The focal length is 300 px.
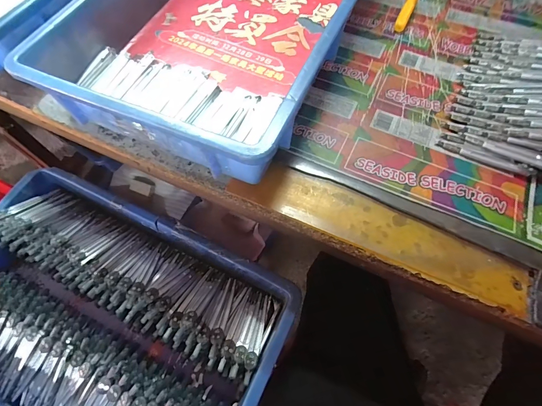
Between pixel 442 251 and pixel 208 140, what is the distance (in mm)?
236

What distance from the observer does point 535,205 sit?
31.4 centimetres

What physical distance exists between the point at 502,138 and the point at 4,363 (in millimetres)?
633

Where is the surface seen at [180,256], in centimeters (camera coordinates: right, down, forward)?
(-13.2, 7.8, 43.2)

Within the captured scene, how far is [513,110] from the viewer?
1.110 ft

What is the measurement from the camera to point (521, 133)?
1.063 feet

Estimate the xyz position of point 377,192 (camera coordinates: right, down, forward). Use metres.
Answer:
(0.108, -0.011, 0.312)

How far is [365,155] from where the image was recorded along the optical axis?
0.335m

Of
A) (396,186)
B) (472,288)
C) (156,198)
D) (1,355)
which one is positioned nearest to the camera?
(472,288)

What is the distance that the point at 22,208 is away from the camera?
0.419 meters

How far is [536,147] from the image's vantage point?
323 mm

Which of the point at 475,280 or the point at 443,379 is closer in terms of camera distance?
the point at 475,280

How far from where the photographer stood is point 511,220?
0.299 meters

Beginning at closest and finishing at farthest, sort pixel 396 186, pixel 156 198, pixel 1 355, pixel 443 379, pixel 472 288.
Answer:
pixel 472 288 → pixel 396 186 → pixel 1 355 → pixel 443 379 → pixel 156 198

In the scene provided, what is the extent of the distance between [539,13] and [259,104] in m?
0.446

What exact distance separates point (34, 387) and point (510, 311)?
51.5cm

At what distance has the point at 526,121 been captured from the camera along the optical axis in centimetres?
33.0

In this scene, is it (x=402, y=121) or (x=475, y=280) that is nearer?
(x=475, y=280)

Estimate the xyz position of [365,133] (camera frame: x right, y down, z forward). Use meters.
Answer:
(0.107, -0.079, 0.348)

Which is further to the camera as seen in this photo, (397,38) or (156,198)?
(156,198)

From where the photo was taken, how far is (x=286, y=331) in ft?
1.139

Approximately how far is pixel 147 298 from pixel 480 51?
527mm

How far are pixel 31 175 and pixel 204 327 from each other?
1.137 feet
